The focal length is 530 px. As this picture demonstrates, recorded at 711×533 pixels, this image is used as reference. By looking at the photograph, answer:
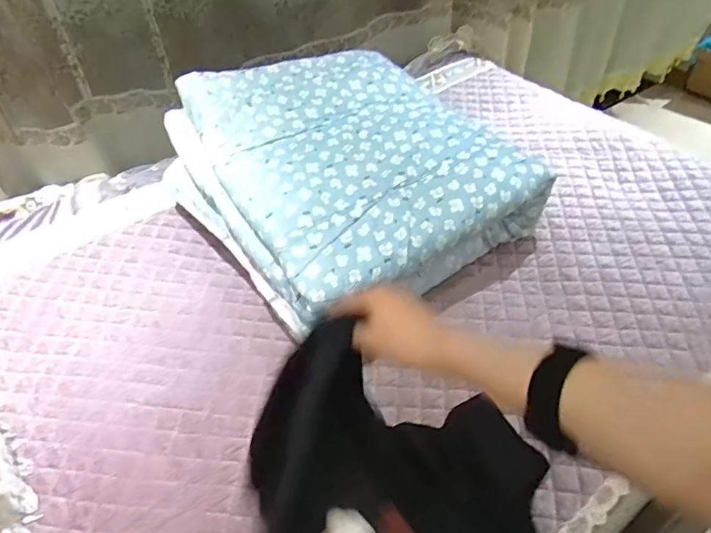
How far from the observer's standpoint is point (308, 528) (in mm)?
420

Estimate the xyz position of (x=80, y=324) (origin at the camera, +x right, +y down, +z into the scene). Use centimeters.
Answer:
(-39.1, 8.2, 75.5)

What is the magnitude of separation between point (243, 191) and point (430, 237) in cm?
26.2

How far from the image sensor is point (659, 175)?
102.7 cm

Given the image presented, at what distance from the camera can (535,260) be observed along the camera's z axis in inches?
33.29

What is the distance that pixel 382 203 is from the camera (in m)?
0.703

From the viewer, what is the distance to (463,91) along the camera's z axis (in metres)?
1.230

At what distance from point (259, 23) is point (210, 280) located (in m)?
0.569

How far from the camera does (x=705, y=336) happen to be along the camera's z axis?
28.93 inches

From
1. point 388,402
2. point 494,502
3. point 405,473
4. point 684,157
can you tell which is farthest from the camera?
point 684,157

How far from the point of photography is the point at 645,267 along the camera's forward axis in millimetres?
833

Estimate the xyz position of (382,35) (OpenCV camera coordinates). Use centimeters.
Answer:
(6.6, -56.2, 129.0)

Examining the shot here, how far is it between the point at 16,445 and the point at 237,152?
462mm

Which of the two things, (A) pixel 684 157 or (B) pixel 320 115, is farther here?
(A) pixel 684 157

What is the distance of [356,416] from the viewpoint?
0.477 meters

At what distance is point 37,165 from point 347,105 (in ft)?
1.867

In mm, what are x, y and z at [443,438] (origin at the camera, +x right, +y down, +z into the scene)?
(100, 196, 603)

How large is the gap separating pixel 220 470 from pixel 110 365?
0.748 feet

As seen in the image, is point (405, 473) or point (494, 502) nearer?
point (405, 473)

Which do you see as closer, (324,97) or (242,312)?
(242,312)

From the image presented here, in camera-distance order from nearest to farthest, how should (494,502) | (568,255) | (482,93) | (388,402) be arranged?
(494,502) < (388,402) < (568,255) < (482,93)

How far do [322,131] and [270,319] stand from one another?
0.978 feet

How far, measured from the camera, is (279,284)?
0.676 m
